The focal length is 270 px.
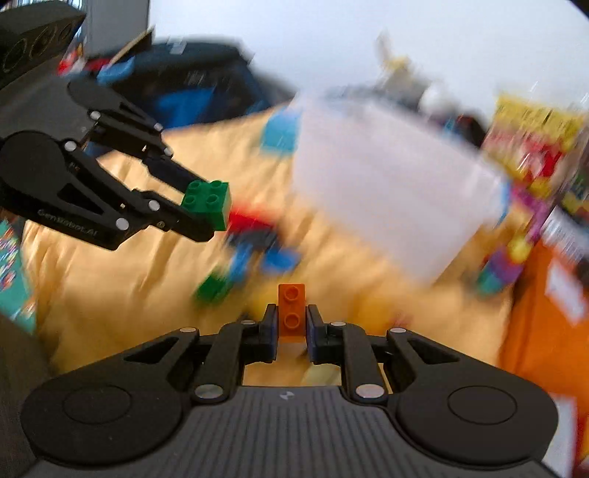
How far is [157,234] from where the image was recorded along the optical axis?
0.917ft

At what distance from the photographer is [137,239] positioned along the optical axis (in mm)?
273

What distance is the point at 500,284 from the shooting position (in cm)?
28.0

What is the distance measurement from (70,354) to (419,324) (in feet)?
1.083

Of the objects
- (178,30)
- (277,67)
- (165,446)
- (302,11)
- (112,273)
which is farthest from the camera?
(178,30)

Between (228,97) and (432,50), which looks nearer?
(432,50)

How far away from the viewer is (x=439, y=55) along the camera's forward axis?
1.748 ft

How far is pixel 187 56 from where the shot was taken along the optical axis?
517mm

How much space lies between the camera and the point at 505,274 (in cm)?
26.5

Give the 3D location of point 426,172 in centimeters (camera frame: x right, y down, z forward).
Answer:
(12.5, -7.0, 22.7)

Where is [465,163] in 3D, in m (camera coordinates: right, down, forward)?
(0.247, -0.118, 0.320)

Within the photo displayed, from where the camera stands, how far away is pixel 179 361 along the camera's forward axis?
66 millimetres

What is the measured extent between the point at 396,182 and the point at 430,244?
7.6cm

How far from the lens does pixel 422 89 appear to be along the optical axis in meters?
0.559

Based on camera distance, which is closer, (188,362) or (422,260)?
(188,362)

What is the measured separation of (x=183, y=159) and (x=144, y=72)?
0.300 metres

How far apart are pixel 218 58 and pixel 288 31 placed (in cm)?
42.3

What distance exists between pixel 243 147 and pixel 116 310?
0.332 metres

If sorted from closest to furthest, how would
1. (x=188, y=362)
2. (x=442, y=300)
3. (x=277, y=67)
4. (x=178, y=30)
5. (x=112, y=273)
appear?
(x=188, y=362) < (x=112, y=273) < (x=442, y=300) < (x=277, y=67) < (x=178, y=30)

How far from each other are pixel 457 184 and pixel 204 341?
23.3 cm

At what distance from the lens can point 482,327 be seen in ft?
0.847

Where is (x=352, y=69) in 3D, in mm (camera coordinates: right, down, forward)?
(201, -590, 757)

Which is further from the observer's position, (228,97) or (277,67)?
(277,67)
